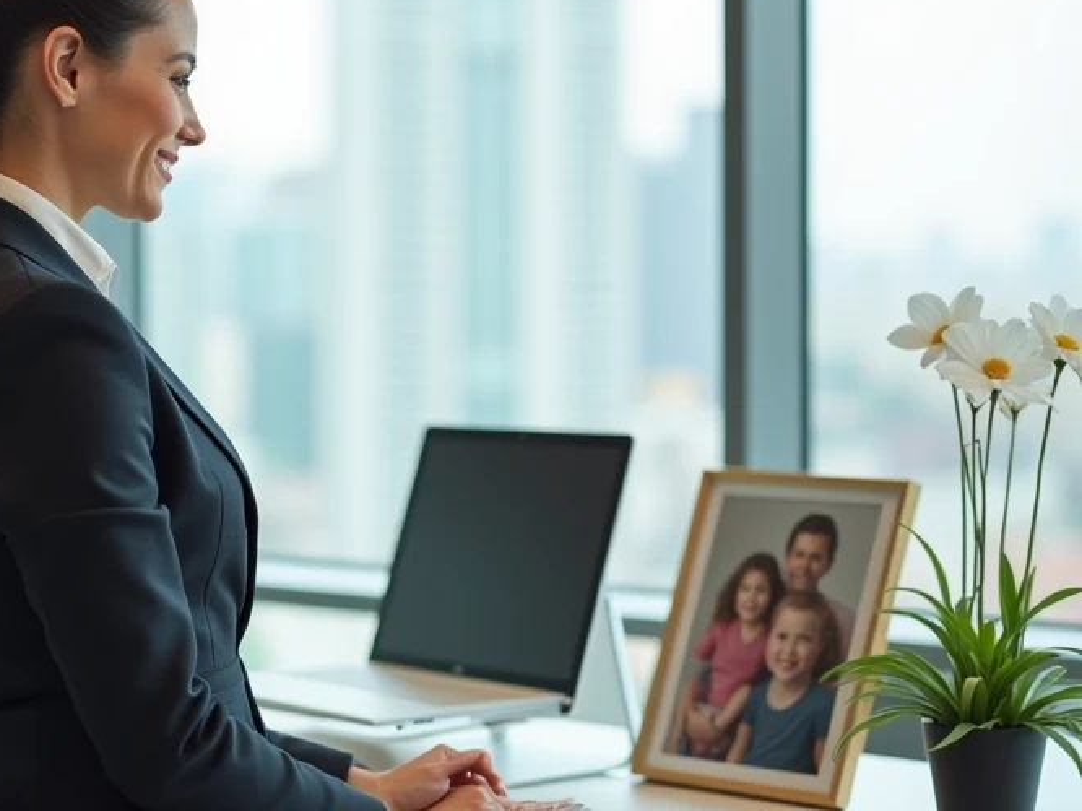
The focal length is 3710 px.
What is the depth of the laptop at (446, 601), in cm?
356.0
